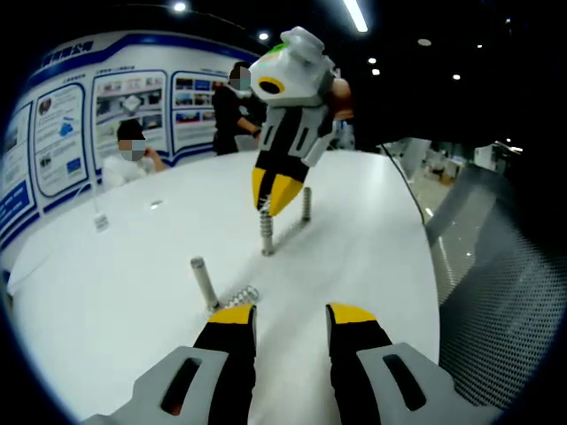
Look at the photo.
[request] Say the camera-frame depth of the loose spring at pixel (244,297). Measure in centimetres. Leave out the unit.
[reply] 16.9
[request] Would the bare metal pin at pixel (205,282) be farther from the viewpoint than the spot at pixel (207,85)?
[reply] No
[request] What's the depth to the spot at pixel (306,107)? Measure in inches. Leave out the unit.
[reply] 6.9
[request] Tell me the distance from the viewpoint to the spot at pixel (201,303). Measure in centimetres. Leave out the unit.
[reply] 16.2
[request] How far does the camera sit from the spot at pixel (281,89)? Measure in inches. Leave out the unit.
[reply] 5.9
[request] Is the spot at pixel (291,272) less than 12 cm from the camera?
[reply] No
